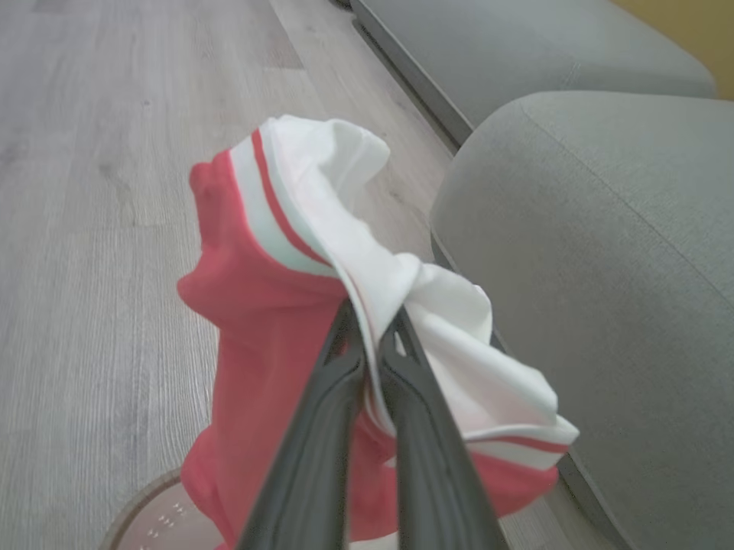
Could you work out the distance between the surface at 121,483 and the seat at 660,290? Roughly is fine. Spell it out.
Fifty-eight centimetres.

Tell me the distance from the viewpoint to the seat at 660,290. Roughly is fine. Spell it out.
Thirty-one centimetres.

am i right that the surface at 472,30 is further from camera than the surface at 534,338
Yes.

